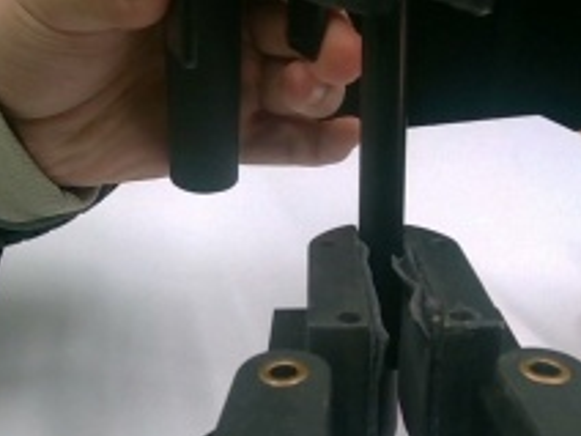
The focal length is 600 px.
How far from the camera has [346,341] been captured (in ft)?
0.245

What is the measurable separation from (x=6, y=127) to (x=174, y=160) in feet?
0.185

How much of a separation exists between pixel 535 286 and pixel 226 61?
0.742 feet

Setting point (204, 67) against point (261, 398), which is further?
point (204, 67)

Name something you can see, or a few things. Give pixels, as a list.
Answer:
- thin black pen (382,130)

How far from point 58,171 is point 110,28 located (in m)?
0.071

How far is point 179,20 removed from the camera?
0.159m

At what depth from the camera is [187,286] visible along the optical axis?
331 mm

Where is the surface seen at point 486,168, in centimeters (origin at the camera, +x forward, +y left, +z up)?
(48.8, -16.3, 4.1)

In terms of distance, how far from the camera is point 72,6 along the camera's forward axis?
0.163 metres

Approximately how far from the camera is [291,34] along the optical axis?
0.523 ft

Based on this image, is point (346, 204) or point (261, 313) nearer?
point (261, 313)

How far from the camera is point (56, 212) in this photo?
0.233 metres

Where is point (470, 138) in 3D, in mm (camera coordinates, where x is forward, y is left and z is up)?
(557, -170, 75)

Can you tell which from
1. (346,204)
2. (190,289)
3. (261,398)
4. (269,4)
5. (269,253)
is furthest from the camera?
(346,204)

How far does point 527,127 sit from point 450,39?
0.692 m

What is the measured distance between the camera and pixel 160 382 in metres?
0.260

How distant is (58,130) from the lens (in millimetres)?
213
